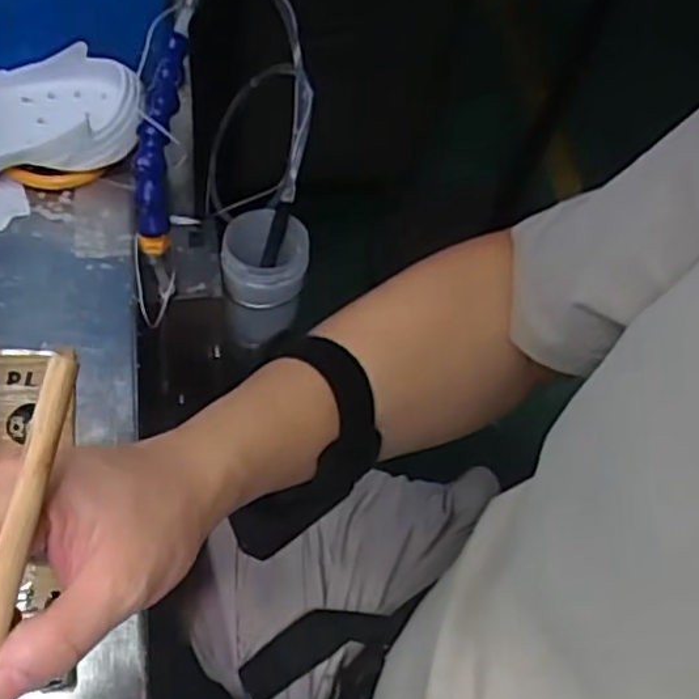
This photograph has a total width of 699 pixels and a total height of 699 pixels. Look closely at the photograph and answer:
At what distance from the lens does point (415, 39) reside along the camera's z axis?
130.3cm

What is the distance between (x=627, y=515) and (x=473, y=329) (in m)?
0.141

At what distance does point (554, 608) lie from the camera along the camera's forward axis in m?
0.301

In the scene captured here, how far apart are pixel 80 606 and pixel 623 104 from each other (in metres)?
1.638

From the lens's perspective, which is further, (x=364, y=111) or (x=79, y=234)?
(x=364, y=111)

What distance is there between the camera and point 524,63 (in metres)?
1.469

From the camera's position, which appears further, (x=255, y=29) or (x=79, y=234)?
(x=255, y=29)

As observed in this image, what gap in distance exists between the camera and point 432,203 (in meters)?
1.646

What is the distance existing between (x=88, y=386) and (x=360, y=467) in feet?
0.730

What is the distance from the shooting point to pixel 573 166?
5.721 ft

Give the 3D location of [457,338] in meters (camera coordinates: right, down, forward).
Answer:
(0.047, -0.002, 0.391)

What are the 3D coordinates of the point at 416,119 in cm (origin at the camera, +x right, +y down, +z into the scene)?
(9.4, -37.6, 145.2)

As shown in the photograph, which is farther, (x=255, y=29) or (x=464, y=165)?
(x=464, y=165)

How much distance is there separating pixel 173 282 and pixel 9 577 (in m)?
0.435

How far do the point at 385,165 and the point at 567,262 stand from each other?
3.953 ft

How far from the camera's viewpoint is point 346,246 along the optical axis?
162.1 cm

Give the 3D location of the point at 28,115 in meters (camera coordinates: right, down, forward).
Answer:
(-0.258, -0.185, 0.606)

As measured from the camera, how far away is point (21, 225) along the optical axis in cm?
58.2

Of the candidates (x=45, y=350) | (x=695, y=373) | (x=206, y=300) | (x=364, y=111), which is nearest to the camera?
(x=695, y=373)

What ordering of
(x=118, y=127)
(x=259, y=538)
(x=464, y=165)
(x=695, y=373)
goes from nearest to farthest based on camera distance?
(x=695, y=373), (x=259, y=538), (x=118, y=127), (x=464, y=165)

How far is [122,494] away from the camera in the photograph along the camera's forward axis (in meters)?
0.254

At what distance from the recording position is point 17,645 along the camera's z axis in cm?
21.6

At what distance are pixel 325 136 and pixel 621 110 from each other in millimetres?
609
